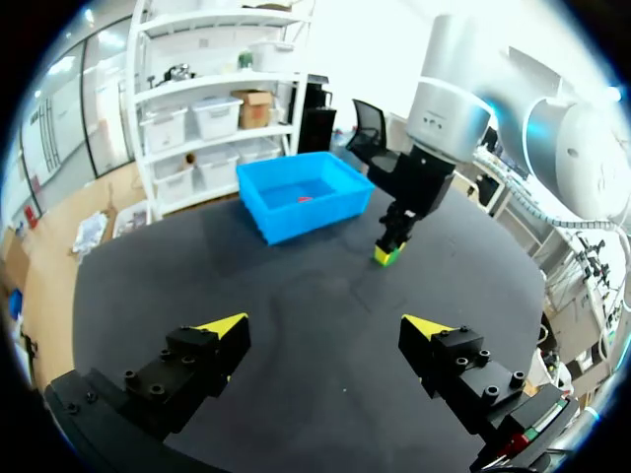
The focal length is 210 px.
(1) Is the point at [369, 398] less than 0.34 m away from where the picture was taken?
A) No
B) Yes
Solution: B
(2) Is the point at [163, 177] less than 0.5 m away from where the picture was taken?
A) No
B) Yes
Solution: A
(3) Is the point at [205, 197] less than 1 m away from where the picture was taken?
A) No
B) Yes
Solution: A
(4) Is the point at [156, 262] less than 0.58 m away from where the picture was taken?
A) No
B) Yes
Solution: B
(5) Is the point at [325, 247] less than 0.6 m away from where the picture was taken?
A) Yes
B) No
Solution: A
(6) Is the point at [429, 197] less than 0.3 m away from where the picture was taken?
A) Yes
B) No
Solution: A
